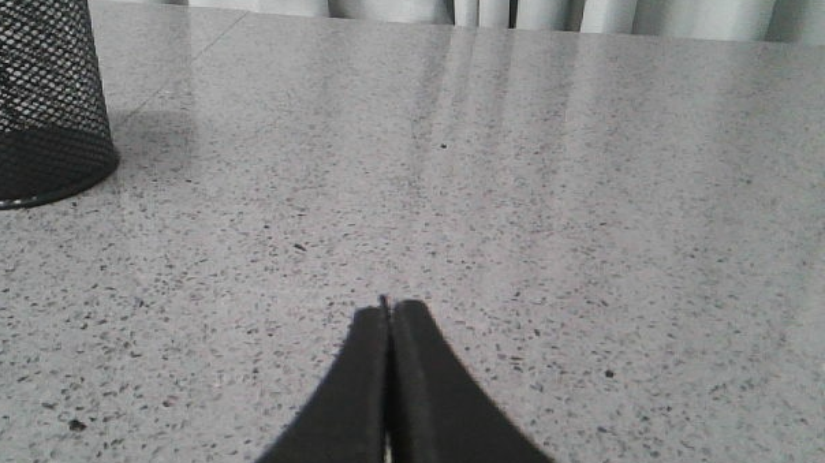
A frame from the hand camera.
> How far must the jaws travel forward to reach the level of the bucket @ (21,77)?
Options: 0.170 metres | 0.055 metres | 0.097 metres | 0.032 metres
0.170 metres
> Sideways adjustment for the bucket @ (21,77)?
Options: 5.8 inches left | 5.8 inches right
5.8 inches left
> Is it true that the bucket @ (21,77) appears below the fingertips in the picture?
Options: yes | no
no
